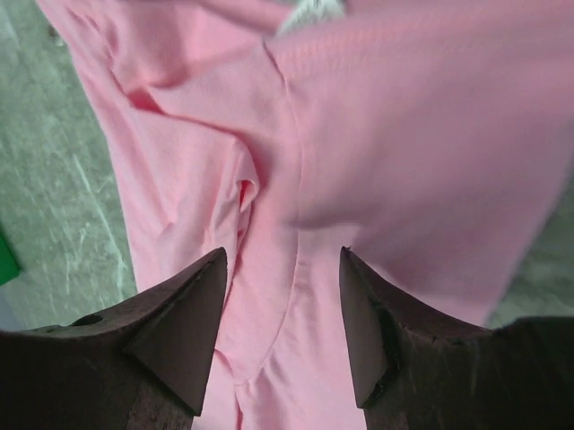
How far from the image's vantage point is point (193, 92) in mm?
173

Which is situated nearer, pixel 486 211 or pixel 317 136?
pixel 486 211

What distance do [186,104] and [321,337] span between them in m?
0.146

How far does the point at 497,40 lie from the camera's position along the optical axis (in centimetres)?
10.4

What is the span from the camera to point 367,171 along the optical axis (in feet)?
0.476

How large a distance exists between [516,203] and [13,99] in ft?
1.183

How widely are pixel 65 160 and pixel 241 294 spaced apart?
0.190 m

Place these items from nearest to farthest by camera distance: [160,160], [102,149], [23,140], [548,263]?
[548,263] < [160,160] < [102,149] < [23,140]

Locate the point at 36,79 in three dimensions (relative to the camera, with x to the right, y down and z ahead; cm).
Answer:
(-18.8, -9.8, 25.4)

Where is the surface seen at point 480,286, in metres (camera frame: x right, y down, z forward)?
(0.074, 0.029, 0.139)

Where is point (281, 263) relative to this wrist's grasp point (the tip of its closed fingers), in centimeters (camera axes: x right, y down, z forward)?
(-0.2, 0.9, 4.3)

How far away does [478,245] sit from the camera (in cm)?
13.4

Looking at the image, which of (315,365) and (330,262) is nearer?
(330,262)

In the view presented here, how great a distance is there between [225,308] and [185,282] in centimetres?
13.6

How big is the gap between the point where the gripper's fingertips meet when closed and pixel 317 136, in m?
0.053

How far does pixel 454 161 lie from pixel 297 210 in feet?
0.253

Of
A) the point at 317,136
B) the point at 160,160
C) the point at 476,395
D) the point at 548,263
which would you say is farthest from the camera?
the point at 160,160

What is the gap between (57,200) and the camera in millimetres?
322

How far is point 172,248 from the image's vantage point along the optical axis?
228mm

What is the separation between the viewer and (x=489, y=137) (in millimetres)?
116

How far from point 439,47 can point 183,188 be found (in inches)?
5.79

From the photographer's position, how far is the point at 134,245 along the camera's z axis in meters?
0.265

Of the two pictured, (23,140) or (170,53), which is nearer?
(170,53)

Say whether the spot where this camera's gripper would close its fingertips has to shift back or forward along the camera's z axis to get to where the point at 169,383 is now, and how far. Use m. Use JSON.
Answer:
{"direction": "back", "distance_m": 0.067}

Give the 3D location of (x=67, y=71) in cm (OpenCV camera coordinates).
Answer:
(-14.8, -9.3, 22.8)

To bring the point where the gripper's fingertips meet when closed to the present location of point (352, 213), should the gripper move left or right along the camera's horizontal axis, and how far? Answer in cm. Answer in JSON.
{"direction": "right", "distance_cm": 3.2}

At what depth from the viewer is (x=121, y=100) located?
20.5cm
